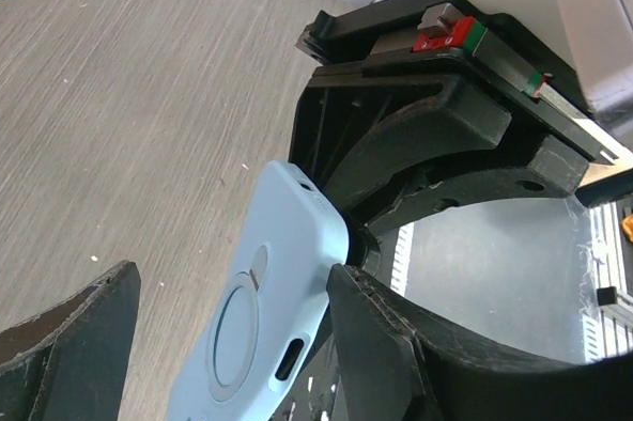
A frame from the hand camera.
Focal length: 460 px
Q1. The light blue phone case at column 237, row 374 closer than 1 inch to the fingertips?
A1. No.

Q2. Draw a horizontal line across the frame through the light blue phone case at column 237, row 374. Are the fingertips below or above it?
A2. Above.

